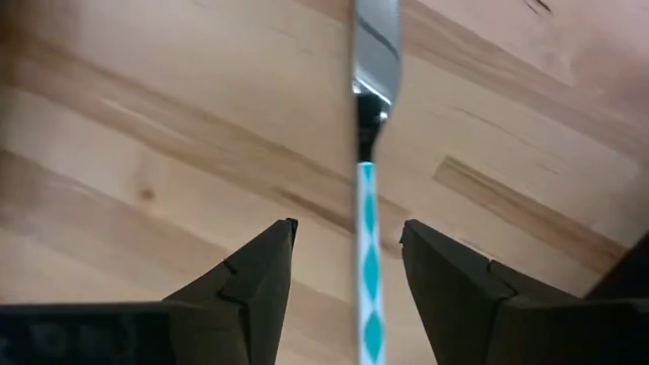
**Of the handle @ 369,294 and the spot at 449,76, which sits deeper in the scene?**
The more distant is the handle @ 369,294.

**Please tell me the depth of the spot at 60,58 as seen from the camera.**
Roughly 136 mm.

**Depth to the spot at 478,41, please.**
It's about 123 mm away.

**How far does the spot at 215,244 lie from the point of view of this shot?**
I'd say 161 mm.

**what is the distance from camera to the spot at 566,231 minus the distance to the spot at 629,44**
It's 26 mm deeper.

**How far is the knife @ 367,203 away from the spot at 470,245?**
Around 53 mm.

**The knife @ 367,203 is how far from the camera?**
Roughly 142 mm from the viewpoint.

